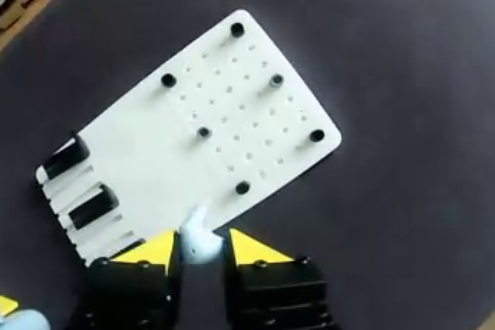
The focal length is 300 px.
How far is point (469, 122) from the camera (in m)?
0.234
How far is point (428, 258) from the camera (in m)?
0.235
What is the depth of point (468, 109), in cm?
23.5
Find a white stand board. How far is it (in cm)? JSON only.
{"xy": [164, 167], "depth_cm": 28.5}
